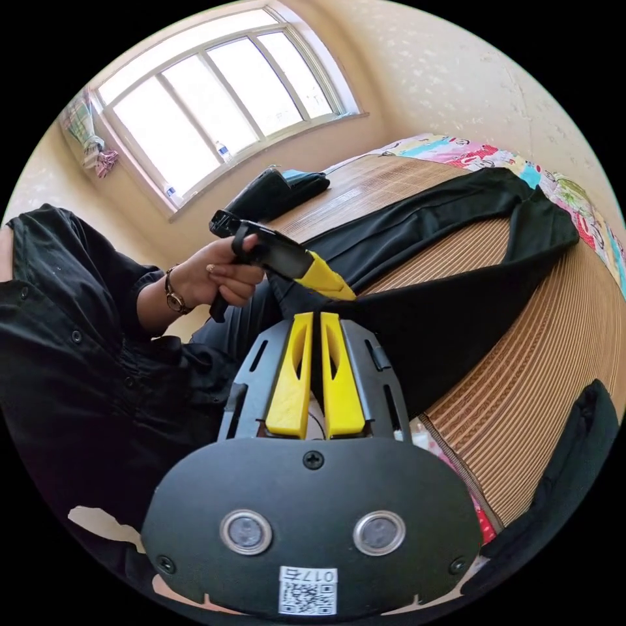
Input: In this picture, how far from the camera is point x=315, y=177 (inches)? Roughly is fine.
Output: 27 in or so.
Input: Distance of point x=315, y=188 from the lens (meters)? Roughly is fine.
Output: The camera is 0.71 m from point x=315, y=188.
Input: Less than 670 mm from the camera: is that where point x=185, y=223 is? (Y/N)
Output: N.
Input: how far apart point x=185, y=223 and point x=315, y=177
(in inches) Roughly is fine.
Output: About 48 in.
